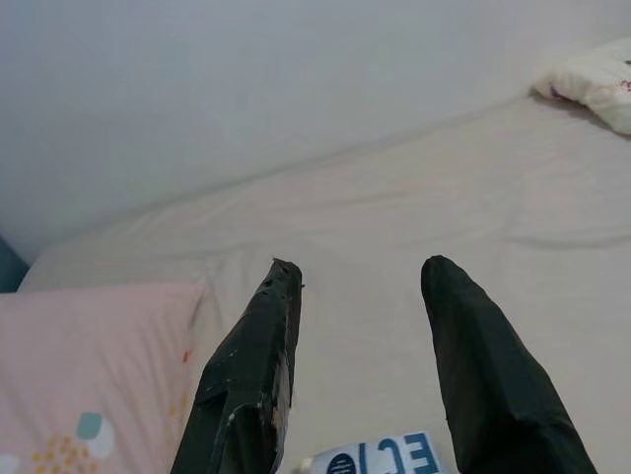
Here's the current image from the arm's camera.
The distance between the lens and the surface at [327, 434] is 17.6 inches.
The distance from the camera to the surface at [603, 21] is 37.2 inches.
The camera depth at the surface at [81, 190] is 32.1 inches.
Checking the surface at [40, 387] against the surface at [57, 219], the farther from the camera turns out to be the surface at [57, 219].
